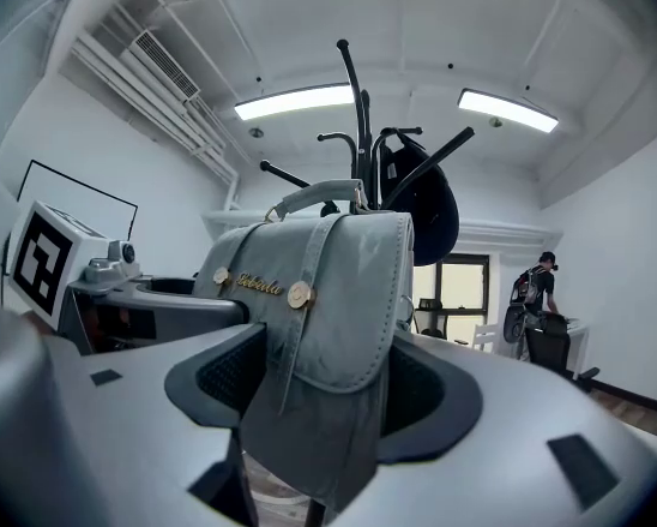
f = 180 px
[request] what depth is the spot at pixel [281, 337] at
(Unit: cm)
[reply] 8.9 centimetres
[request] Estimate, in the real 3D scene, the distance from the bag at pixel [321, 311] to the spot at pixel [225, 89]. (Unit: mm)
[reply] 2690 millimetres
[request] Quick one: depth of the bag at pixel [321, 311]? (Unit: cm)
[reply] 8.6 centimetres
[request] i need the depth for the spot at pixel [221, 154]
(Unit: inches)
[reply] 81.6 inches
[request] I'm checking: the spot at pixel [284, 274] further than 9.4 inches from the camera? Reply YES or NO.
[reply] NO
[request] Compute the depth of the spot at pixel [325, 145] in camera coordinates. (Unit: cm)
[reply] 237.4 centimetres
